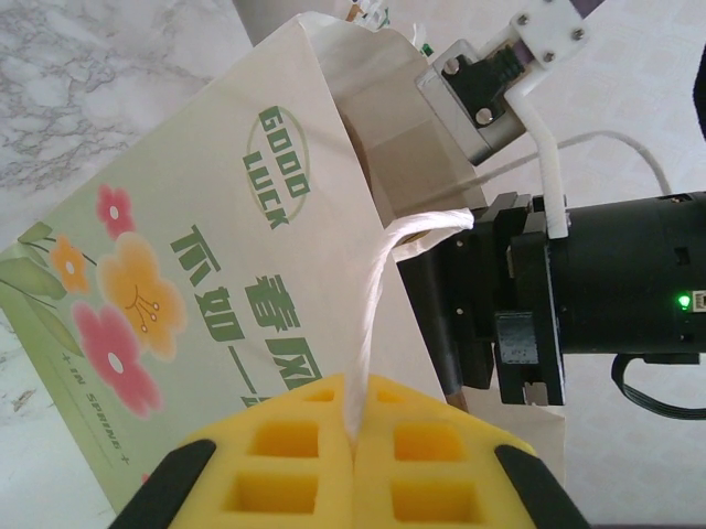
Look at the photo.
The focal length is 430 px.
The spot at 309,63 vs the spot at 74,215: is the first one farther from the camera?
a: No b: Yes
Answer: a: No
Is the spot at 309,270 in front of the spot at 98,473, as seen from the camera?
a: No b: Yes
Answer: b: Yes
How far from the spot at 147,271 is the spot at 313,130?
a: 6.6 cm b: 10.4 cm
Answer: b: 10.4 cm
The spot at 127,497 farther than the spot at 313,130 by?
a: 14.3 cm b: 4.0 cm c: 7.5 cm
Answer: a: 14.3 cm
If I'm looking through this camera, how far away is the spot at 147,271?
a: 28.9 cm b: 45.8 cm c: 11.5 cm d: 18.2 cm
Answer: d: 18.2 cm
